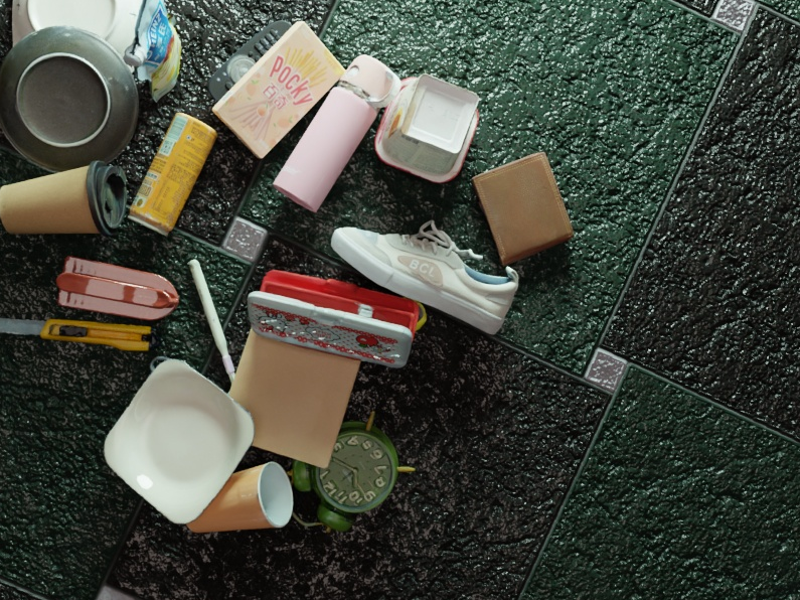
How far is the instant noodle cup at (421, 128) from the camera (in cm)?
112.9
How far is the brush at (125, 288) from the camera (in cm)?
114.0
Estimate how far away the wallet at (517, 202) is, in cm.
118.5
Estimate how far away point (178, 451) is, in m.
1.115
